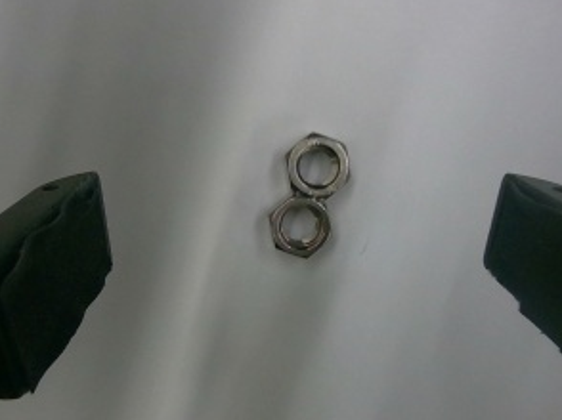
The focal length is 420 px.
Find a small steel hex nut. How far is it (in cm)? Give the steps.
Position in the image: (302, 249)
Opposite edges: (300, 197), (300, 254)
Span in pixels = 254 - 197 = 57 px
Actual span ≈ 2.0 cm
Distance from the camera = focal length * actual span / span in pixels = 420 * 2.0 / 57 = 14.7 cm
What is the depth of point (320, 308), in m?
0.16
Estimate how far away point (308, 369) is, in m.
0.16
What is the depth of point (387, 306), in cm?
16.1
